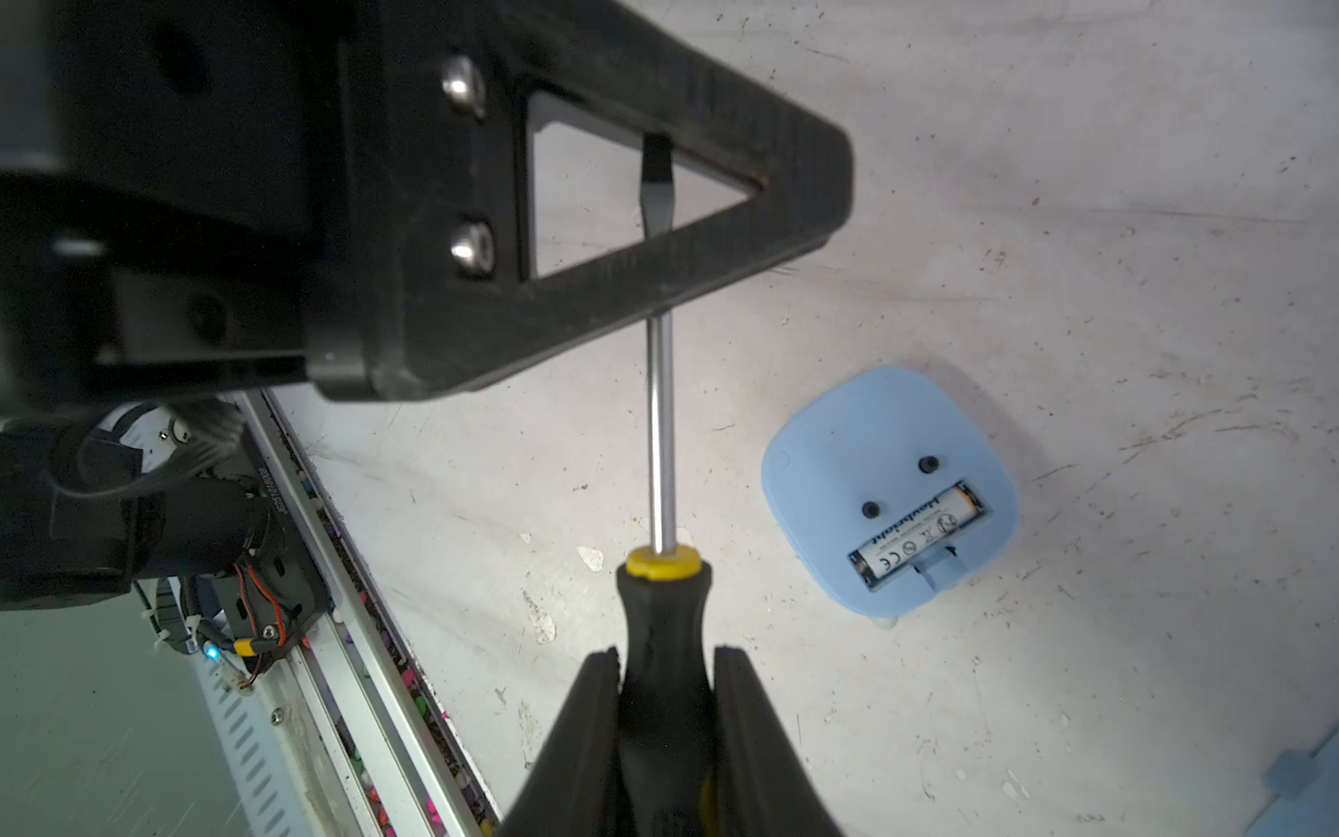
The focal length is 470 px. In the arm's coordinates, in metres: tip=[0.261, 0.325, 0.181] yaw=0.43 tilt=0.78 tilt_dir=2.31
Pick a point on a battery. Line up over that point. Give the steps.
Battery: pixel (932, 524)
Spot straight below the gripper: (663, 677)
Gap right in the image ≈ 0.080 m
Gap up in the image ≈ 0.034 m
Image right, in the arm's axes = (cos(yaw), sin(yaw)) = (cos(0.43), sin(0.43)) = (0.909, 0.417)
Image up, in the arm's axes = (-sin(yaw), cos(yaw)) = (-0.417, 0.909)
Move = gap right * image right + gap up * image up = 0.080 * (0.909, 0.417) + 0.034 * (-0.417, 0.909) = (0.059, 0.064) m
New position = tip + move = (0.261, 0.325) + (0.059, 0.064) = (0.320, 0.389) m
Length of the move = sqrt(0.059^2 + 0.064^2) = 0.087 m
Lined up already (within 0.02 m)? 0.087 >= 0.02, so no
